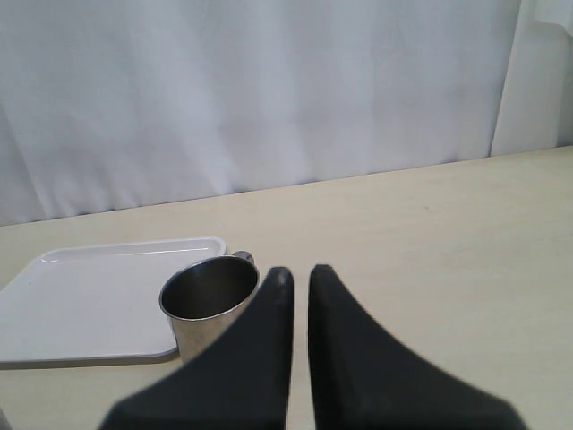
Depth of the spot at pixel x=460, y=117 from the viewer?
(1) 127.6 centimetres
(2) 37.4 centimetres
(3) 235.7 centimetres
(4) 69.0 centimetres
(4)
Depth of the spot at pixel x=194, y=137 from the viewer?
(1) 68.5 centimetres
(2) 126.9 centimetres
(1)
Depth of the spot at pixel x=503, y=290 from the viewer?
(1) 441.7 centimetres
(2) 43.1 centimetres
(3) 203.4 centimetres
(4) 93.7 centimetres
(2)
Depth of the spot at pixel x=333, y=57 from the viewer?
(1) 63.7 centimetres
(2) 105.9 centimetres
(1)
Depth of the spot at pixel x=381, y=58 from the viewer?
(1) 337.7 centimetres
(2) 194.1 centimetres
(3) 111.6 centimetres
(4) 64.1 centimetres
(4)
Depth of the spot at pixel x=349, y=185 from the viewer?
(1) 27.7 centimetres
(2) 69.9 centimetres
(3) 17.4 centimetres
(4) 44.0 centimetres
(2)
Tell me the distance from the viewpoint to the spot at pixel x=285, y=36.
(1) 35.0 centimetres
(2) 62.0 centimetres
(2)
